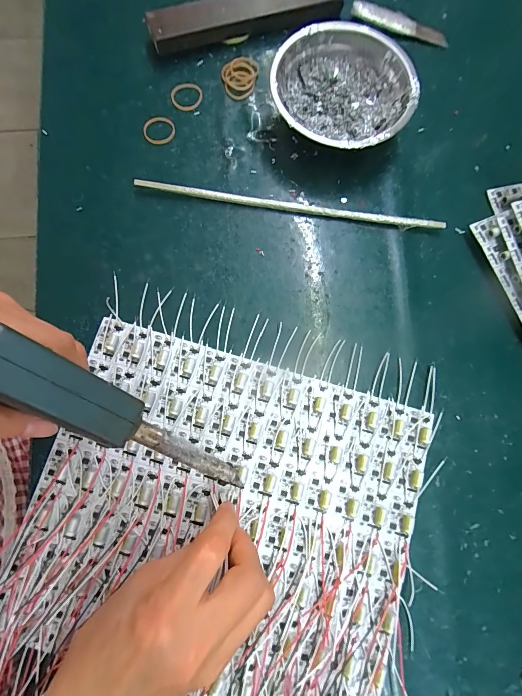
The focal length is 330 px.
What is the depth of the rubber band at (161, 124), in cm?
31.2
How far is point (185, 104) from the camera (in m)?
0.318
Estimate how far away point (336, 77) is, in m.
0.280
